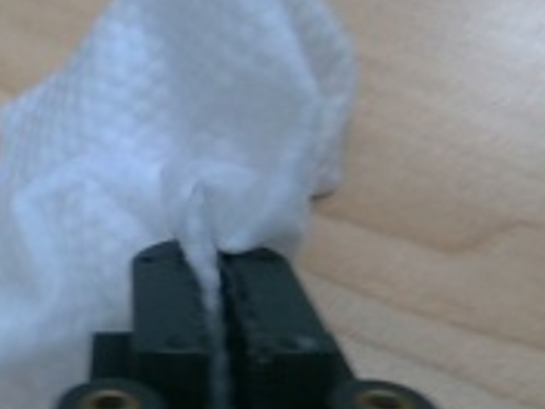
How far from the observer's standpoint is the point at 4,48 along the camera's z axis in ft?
0.498

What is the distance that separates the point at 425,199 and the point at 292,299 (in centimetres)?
6.0

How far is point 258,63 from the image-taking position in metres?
0.106

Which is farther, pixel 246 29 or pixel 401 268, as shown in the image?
pixel 401 268

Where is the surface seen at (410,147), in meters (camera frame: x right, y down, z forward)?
(0.027, -0.011, 0.146)

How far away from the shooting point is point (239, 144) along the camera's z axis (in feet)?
0.358

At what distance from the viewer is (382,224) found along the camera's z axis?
13.4 cm

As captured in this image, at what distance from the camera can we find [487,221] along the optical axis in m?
0.137

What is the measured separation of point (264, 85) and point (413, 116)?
2.10 inches

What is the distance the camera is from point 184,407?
0.074 metres

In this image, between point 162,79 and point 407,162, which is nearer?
point 162,79

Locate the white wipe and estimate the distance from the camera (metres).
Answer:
(178, 131), 0.115 metres

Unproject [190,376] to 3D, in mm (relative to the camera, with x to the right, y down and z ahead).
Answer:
(-9, 19, 74)

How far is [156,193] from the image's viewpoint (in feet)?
0.355

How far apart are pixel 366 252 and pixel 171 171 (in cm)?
4.2

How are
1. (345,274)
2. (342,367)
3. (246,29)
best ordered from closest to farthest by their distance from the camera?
(342,367)
(246,29)
(345,274)

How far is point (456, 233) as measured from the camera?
135 mm

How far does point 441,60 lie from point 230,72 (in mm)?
68
